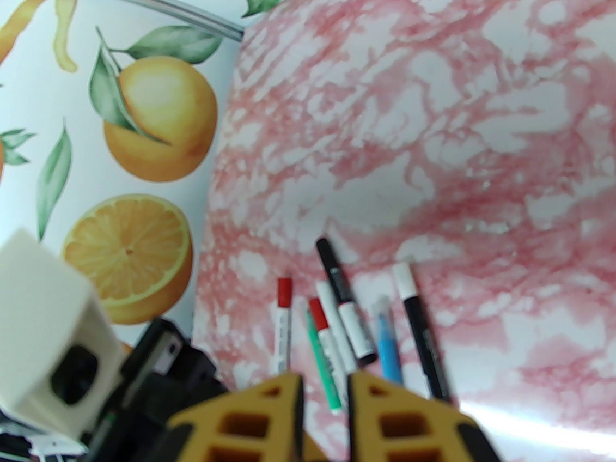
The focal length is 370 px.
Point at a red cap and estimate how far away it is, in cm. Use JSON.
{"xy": [284, 283], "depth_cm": 43.3}
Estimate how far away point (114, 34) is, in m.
0.601
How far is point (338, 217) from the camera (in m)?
0.393
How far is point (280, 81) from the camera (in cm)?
54.4
